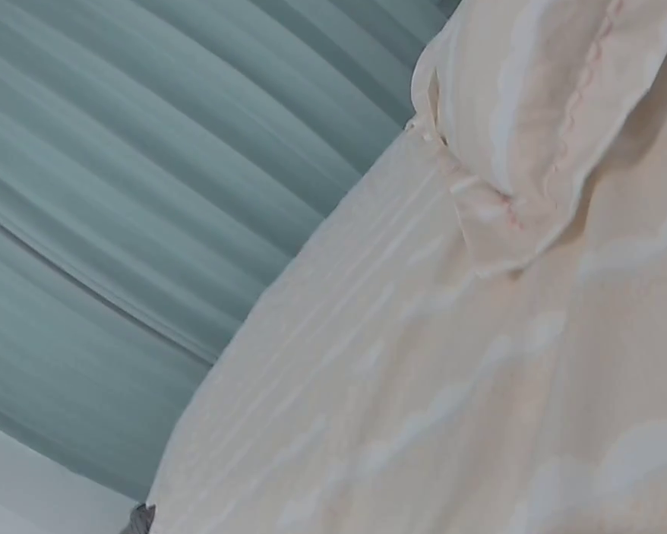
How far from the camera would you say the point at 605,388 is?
0.100 m

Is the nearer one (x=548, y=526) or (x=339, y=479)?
(x=548, y=526)

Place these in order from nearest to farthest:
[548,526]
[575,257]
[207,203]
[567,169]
[548,526], [575,257], [567,169], [207,203]

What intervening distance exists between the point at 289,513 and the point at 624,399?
0.730 ft

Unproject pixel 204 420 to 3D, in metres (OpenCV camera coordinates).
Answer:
(-0.322, 0.348, 0.904)

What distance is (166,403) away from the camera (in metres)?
1.880

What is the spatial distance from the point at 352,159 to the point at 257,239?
445 millimetres

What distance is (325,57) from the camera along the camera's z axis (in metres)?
1.248

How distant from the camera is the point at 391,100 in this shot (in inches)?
50.64

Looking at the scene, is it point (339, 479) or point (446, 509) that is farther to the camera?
point (339, 479)

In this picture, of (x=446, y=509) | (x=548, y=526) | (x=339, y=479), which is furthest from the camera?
(x=339, y=479)

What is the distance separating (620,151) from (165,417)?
2.185m

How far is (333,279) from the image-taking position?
1.766 ft

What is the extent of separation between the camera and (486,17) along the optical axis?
0.710 feet

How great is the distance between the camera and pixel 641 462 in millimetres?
75

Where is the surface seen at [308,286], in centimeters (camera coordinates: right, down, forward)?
(-4.3, 3.2, 68.2)

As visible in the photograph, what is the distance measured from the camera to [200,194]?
146.5cm

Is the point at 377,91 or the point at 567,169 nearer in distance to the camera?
the point at 567,169

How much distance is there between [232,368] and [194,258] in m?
0.734

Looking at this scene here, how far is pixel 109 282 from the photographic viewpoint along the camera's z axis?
165.3 centimetres

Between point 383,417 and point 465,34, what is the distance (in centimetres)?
24.4

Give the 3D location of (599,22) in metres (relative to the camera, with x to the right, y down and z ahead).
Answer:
(0.129, -0.141, 0.170)

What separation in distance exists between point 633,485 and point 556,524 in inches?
1.02
